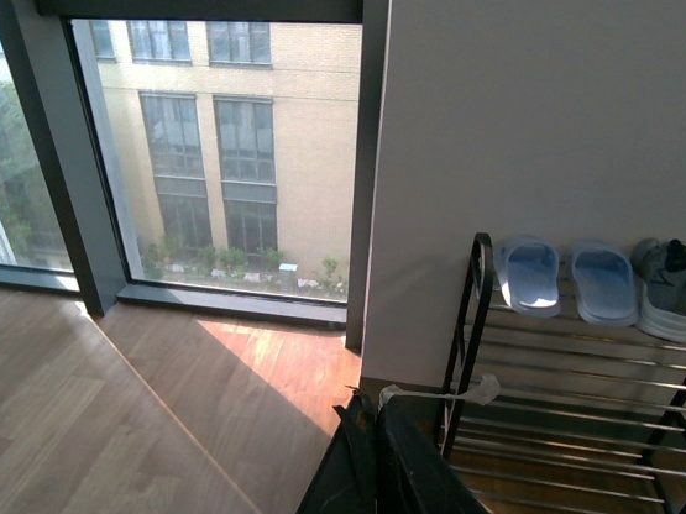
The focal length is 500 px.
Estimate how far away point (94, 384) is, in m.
1.322
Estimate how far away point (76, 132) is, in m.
1.358
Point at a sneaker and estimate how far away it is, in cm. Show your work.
Location: (674, 271)
Opposite edges: (667, 339), (673, 240)
Size in the image = sqrt((673 - 667)^2 + (339 - 240)^2) = 99 px
Actual size ≈ 15.5 cm
Distance from the camera = focal length * actual size / size in the image = 500 * 15.5 / 99 = 78.3 cm
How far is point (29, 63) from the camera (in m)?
1.171
